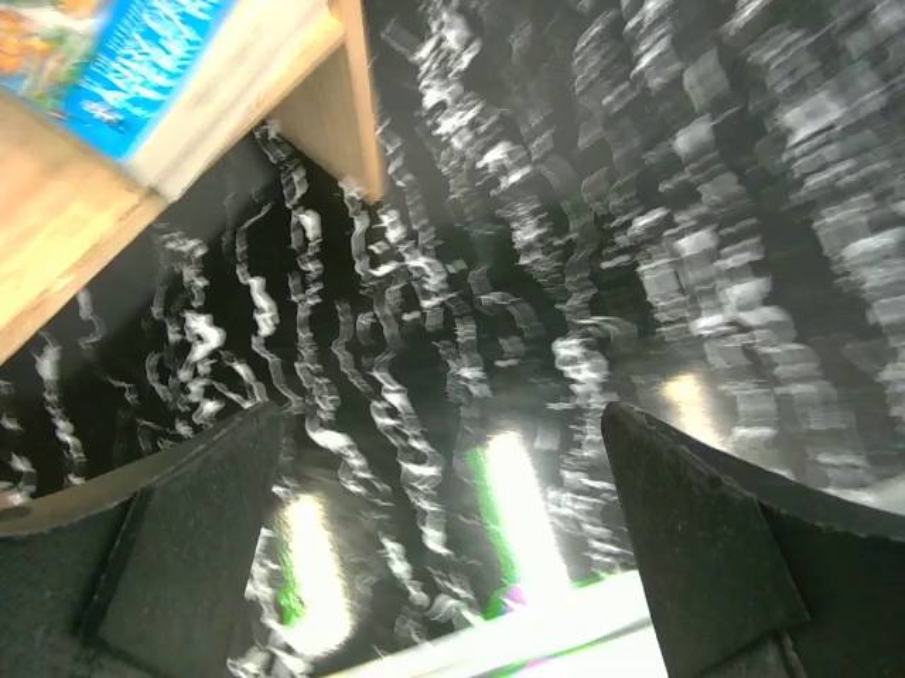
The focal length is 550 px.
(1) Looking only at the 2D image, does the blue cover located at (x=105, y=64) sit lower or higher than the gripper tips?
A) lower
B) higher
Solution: B)
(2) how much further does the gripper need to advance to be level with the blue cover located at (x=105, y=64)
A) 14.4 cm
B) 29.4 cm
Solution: A)
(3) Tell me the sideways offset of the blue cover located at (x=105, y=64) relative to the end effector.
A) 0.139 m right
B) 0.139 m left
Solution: B)
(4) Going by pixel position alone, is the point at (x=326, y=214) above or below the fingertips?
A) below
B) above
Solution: B)
